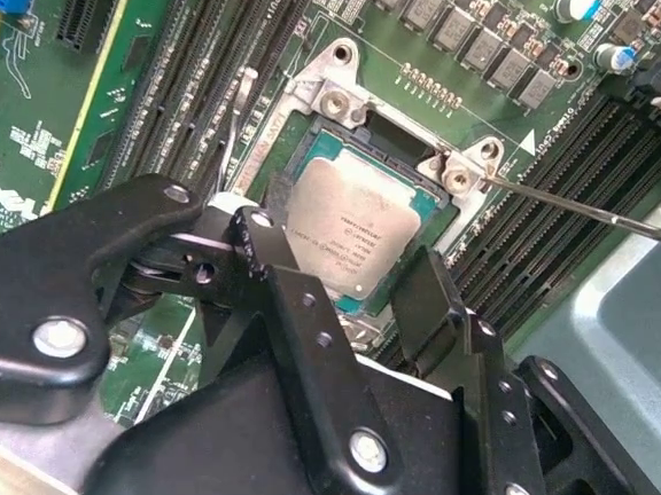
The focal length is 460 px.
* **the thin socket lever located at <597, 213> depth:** 0.105 m
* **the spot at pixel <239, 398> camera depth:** 0.066 m
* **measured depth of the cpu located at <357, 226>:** 0.153 m
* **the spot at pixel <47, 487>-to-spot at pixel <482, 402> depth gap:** 0.034 m
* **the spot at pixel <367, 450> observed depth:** 0.061 m
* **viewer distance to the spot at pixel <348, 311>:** 0.170 m
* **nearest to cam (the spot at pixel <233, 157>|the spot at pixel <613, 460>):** the spot at pixel <613, 460>
